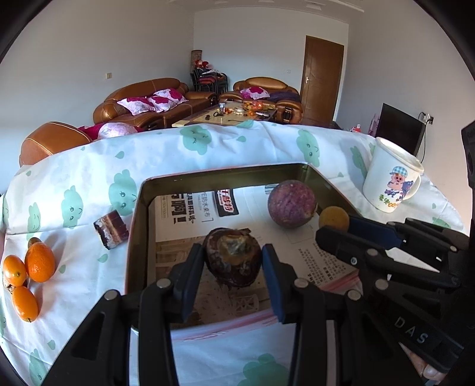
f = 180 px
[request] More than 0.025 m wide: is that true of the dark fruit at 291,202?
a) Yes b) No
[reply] a)
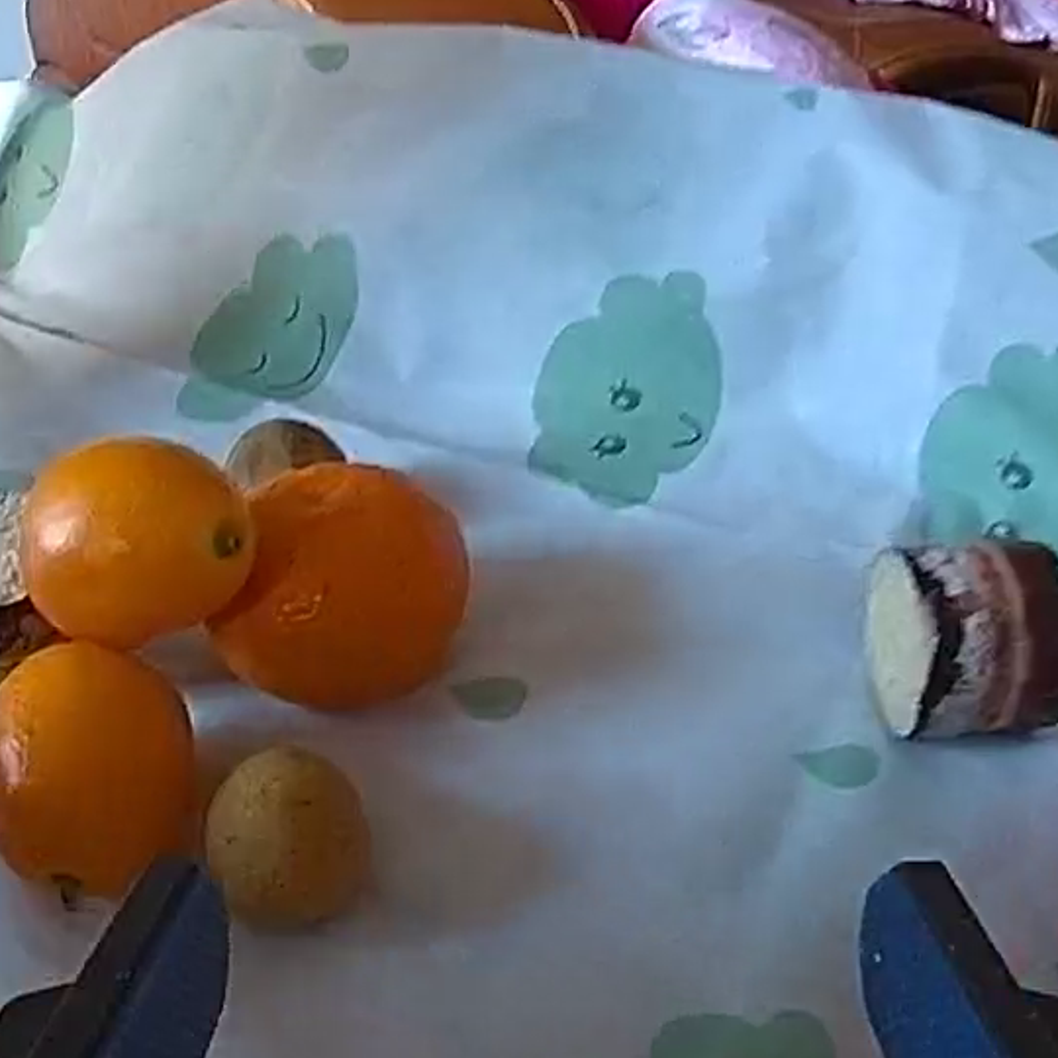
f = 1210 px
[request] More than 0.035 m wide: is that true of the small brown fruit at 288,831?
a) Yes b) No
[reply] b)
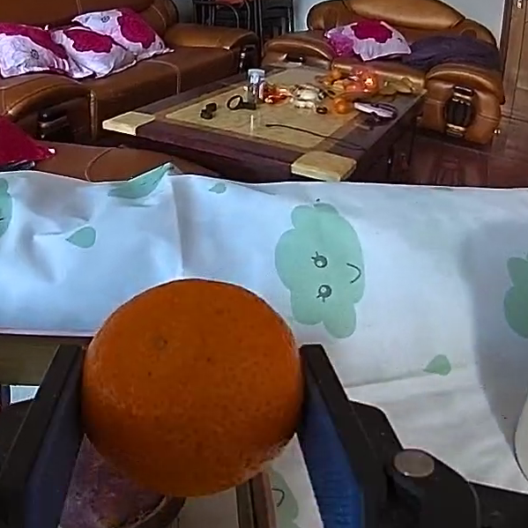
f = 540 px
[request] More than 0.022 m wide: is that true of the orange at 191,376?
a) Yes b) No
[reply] a)
